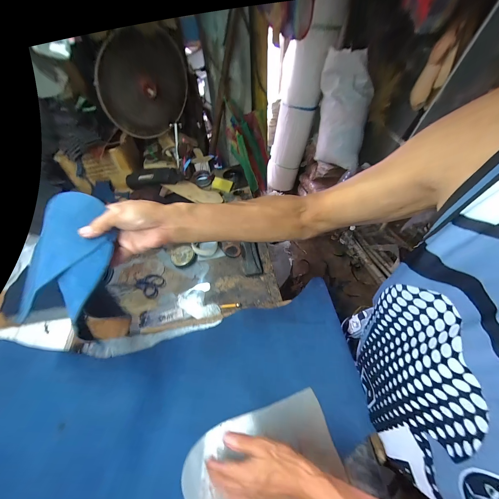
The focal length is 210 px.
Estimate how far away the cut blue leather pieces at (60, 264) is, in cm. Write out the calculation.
Edges: (61, 193), (22, 322)
Actual size ≈ 19.2 cm
Size in the image = √((61 − 22)² + (322 − 193)²) = 135 px
Distance from the camera = focal length × actual size ÷ size in the image = 210 × 19.2 ÷ 135 = 29.9 cm
